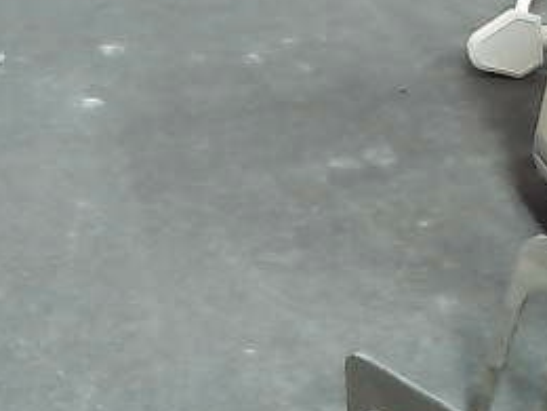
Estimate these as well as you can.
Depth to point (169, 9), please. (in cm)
About 59.7 cm.
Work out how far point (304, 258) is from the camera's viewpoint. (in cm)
About 36.3 cm.
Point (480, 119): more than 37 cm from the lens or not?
Yes.
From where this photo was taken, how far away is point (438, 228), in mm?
About 386 mm.
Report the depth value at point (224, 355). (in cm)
About 31.1 cm.
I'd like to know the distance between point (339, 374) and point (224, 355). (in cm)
About 3.8 cm.
